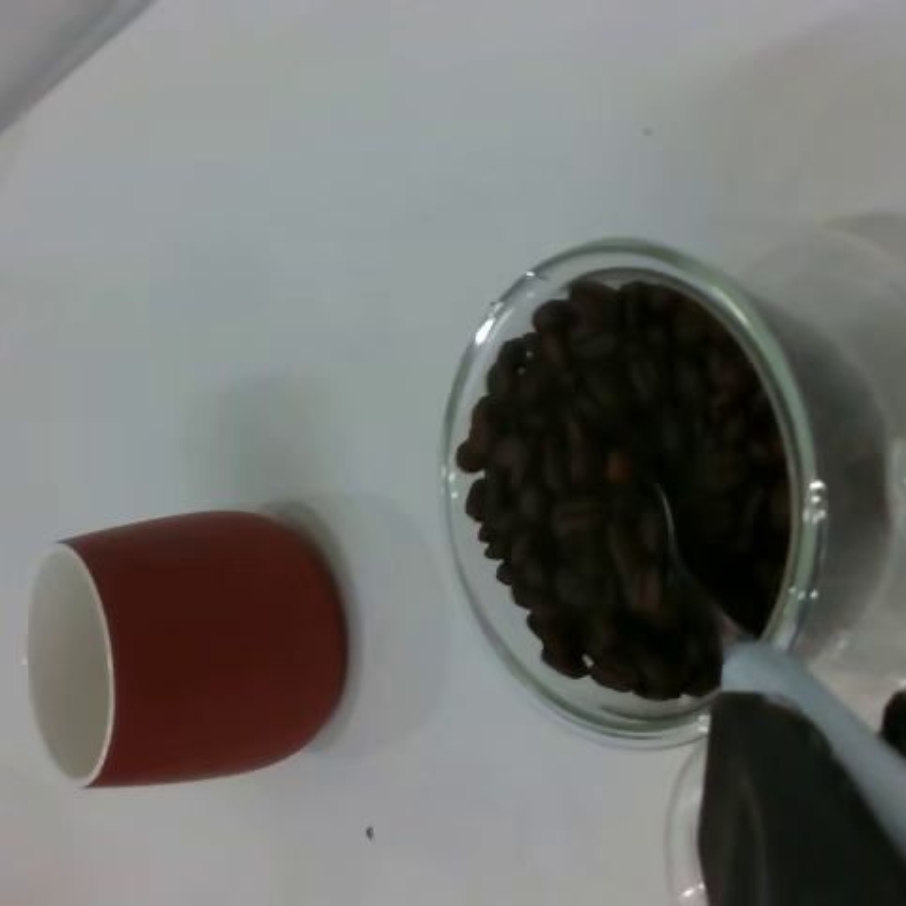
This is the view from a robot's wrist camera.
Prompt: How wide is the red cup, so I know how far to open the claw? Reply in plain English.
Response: It's about 111 millimetres across.

